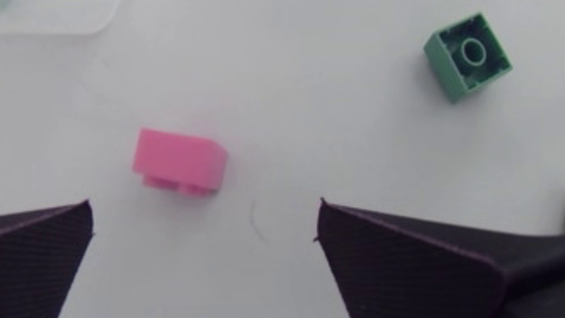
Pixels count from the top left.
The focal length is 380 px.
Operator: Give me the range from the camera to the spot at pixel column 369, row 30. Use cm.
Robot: 18.2
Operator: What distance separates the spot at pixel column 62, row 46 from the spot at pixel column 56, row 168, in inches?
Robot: 2.9
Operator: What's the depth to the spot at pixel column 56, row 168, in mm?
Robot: 180
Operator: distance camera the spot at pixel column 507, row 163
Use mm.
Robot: 171
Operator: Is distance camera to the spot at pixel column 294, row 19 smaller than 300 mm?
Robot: yes
